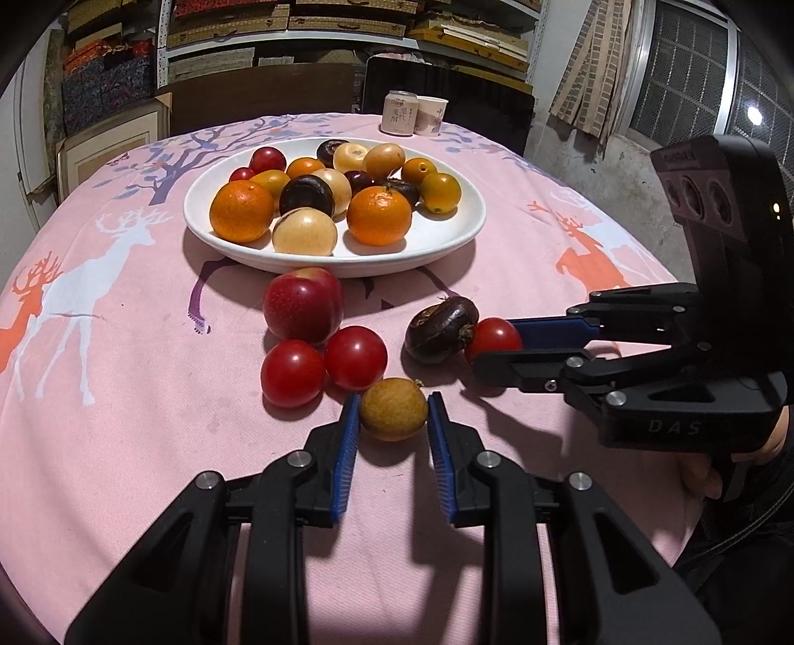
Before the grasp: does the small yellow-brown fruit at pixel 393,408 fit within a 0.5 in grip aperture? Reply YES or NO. NO
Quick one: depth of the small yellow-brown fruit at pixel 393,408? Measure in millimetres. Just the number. 109
